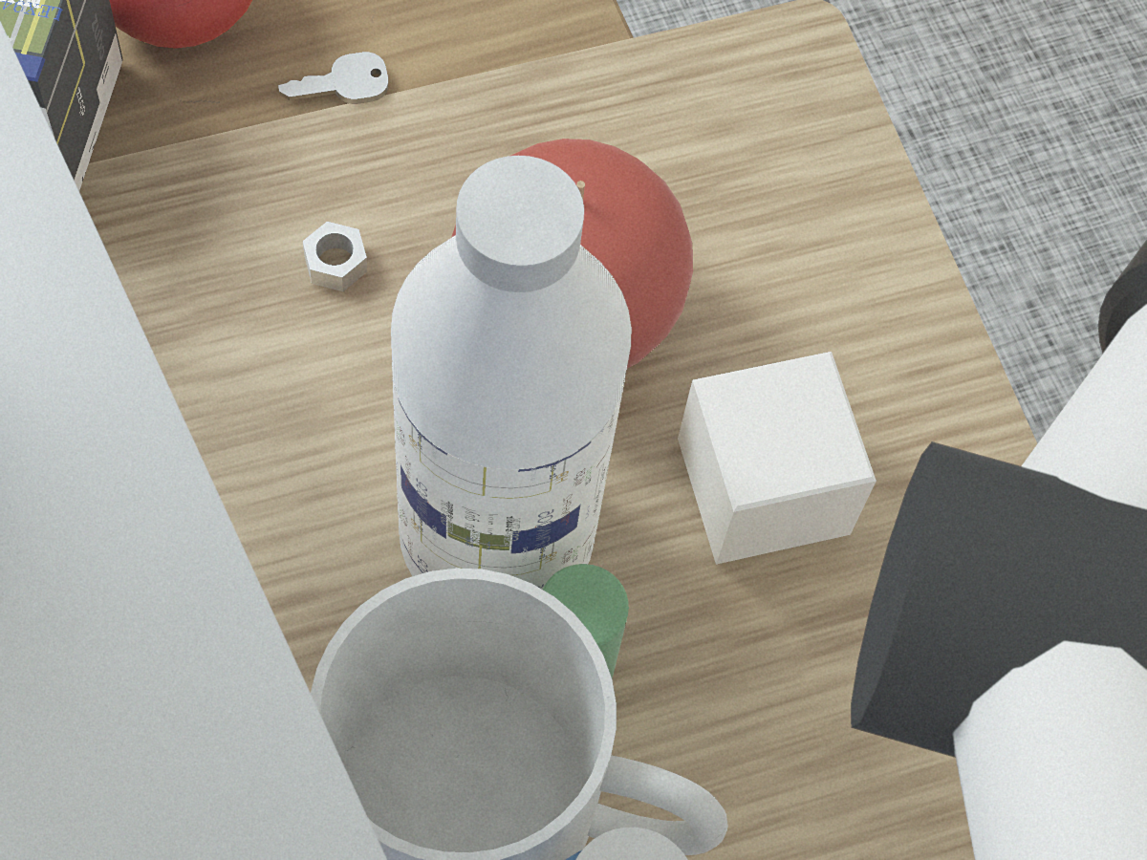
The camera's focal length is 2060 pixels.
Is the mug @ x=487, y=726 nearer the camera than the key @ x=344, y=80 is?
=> Yes.
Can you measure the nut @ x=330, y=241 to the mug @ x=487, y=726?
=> About 17.8 cm.
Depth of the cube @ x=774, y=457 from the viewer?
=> About 62.8 cm.
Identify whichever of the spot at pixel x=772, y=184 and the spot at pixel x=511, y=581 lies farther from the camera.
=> The spot at pixel x=772, y=184.
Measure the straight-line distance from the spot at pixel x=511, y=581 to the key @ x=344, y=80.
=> About 24.3 cm.
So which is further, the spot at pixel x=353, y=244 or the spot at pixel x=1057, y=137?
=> The spot at pixel x=1057, y=137.
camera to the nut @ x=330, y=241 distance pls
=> About 69.7 cm.
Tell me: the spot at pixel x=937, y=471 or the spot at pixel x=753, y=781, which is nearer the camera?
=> The spot at pixel x=937, y=471.
